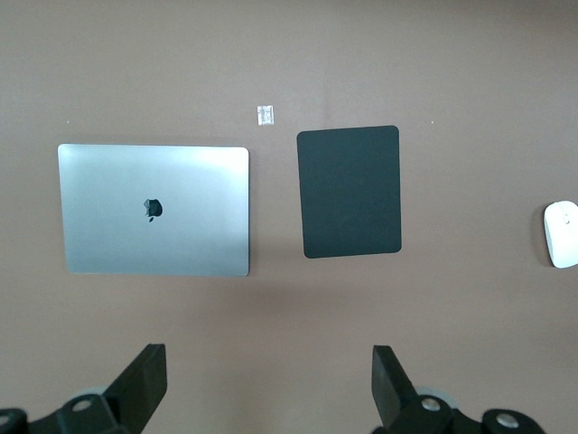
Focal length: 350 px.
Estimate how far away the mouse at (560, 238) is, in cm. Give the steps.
Actual size ≈ 11.1 cm
Edges: (560, 202), (560, 268)
Size in pixels = 268 - 202 = 66 px
Distance = focal length × actual size / size in pixels = 350 × 11.1 / 66 = 58.9 cm
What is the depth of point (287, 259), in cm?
58.8
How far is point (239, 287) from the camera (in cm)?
59.5
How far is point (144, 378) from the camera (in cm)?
13.1
